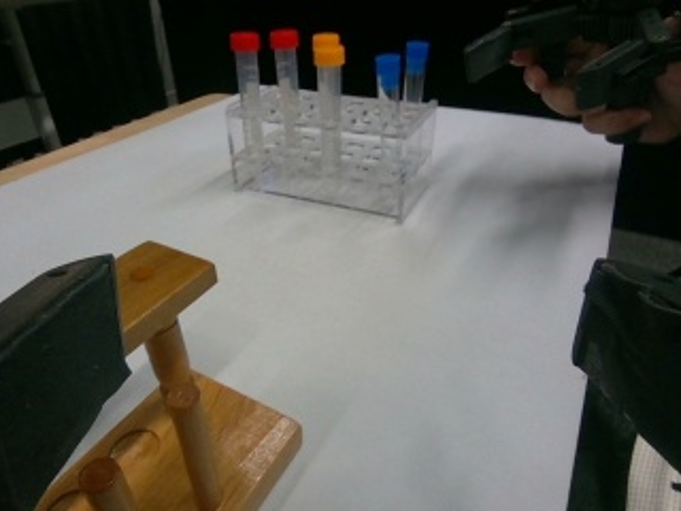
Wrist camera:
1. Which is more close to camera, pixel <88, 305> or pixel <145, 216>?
Pixel <88, 305>
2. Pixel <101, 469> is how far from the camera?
~0.110 m
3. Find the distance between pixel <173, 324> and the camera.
~0.159 m
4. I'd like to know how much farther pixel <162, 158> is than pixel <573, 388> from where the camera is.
~0.250 m
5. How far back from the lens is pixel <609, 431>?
~0.210 m
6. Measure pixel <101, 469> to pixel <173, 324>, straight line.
~0.057 m
